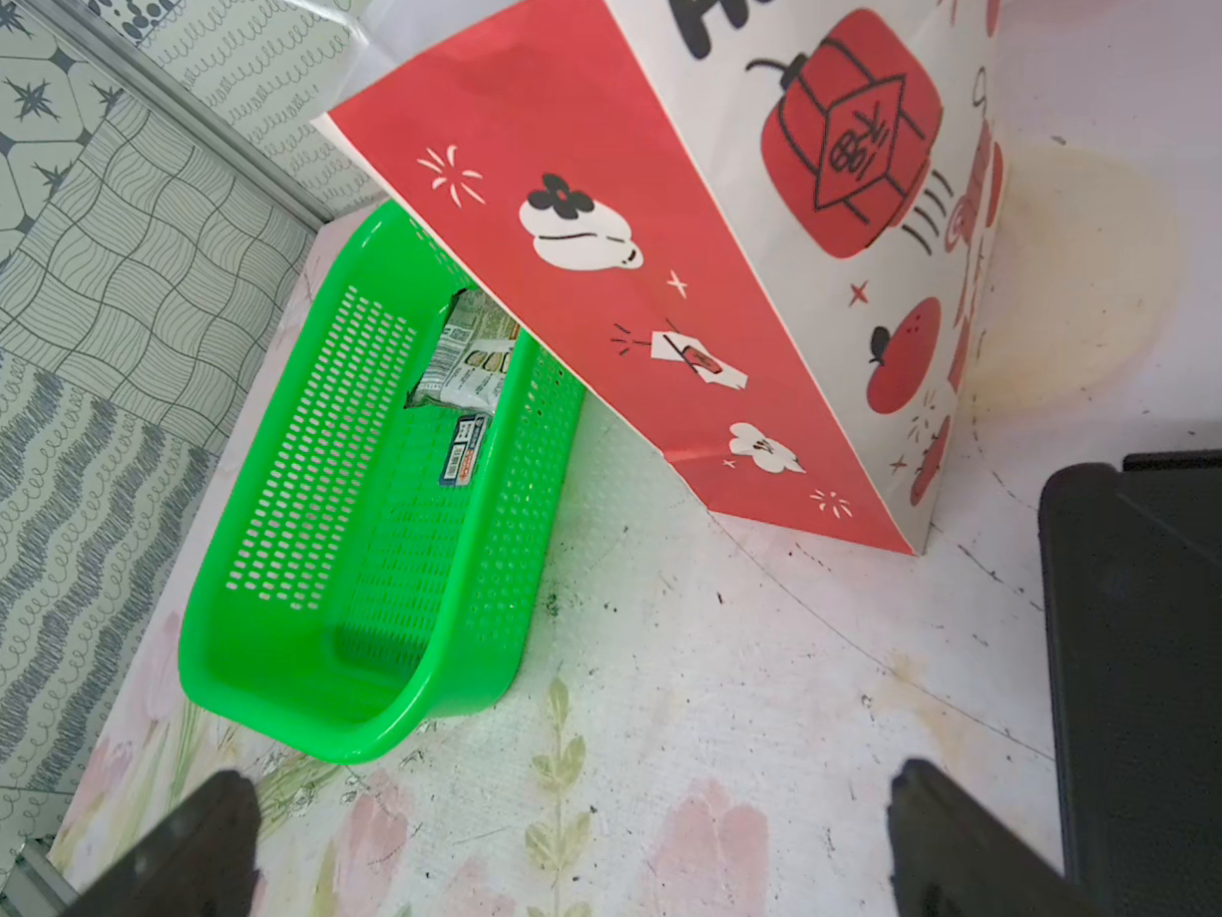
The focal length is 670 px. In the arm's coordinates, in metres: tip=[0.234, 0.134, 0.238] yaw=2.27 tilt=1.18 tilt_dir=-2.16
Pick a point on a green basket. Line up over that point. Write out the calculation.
Green basket: pixel (368, 573)
Spot straight below the gripper: (917, 888)
Offset right in the picture ≈ -0.337 m
Offset up in the picture ≈ 0.196 m
Picture right, in the arm's axes = (cos(yaw), sin(yaw)) = (cos(2.27), sin(2.27)) = (-0.644, 0.765)
Picture up, in the arm's axes = (-sin(yaw), cos(yaw)) = (-0.765, -0.644)
Move = offset right × picture right + offset up × picture up = -0.337 × (-0.644, 0.765) + 0.196 × (-0.765, -0.644) = (0.067, -0.384) m
Goal = tip + move = (0.234, 0.134) + (0.067, -0.384) = (0.301, -0.250) m
Distance to move = √(0.067² + (-0.384)²) = 0.390 m
Lined up to begin with (within 0.02 m)? 0.390 ≥ 0.02, so no
